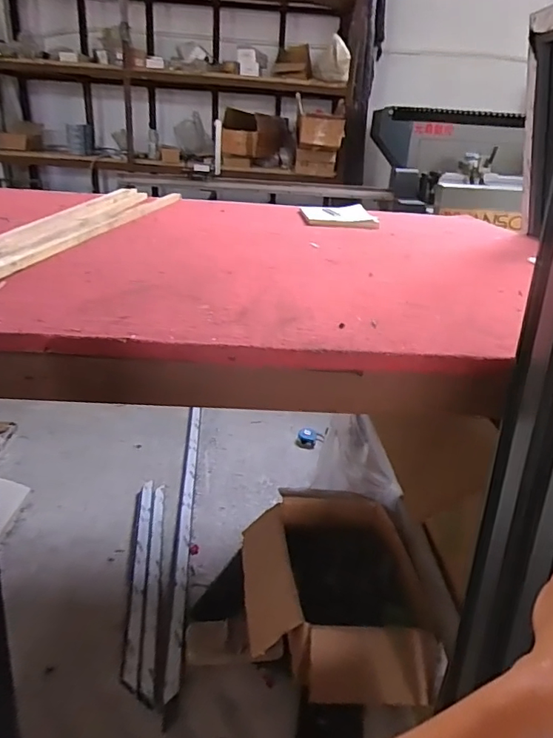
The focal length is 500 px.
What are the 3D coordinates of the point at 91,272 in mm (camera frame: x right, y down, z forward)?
(-283, -149, 766)

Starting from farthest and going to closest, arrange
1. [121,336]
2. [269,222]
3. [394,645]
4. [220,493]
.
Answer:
1. [220,493]
2. [269,222]
3. [394,645]
4. [121,336]

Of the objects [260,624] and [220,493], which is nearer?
[260,624]

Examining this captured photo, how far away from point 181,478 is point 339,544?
22.61 inches

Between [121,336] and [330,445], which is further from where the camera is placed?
[330,445]

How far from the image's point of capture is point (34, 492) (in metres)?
1.50

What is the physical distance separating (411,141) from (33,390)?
245.5 centimetres

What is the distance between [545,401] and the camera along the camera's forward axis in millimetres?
503

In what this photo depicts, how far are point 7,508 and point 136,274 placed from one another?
931 millimetres

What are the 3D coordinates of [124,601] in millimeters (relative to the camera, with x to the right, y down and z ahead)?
(-341, 522, 1148)

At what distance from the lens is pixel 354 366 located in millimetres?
556

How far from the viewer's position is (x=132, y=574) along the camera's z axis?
120.9cm

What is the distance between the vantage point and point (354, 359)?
554mm

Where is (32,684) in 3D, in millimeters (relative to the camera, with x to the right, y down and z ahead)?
(-469, 604, 985)

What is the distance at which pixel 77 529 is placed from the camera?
133.0cm

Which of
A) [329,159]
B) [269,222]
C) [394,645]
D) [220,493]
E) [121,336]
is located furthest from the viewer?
[329,159]

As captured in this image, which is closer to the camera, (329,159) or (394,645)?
(394,645)

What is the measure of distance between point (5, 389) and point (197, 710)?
2.440ft

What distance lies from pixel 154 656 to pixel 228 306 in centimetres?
79.4

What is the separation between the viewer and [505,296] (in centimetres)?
76.7

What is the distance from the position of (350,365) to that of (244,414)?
1.36m

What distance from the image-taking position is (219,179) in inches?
93.94

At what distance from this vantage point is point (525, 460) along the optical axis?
0.53 meters
